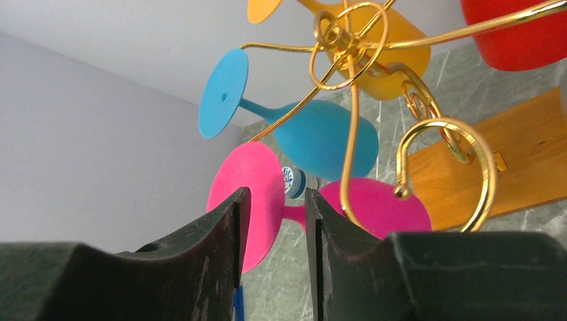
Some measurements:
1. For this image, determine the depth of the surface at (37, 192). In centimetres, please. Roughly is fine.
61 cm.
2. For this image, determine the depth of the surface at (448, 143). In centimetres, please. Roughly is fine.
26 cm.
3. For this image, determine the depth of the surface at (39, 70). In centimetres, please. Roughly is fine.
64 cm.
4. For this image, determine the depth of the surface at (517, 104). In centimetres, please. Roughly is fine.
36 cm.
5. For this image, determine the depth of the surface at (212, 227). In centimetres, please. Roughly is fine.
9 cm.
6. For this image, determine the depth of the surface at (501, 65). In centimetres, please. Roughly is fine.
24 cm.
